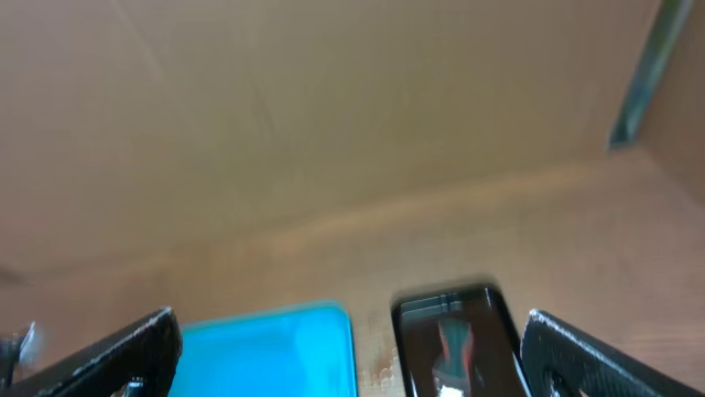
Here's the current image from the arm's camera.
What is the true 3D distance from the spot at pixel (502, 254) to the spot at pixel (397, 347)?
Approx. 265 mm.
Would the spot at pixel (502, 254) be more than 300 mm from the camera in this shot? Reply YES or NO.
YES.
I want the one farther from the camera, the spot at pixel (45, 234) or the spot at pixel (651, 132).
The spot at pixel (45, 234).
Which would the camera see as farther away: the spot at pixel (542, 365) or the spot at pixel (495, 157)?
The spot at pixel (495, 157).
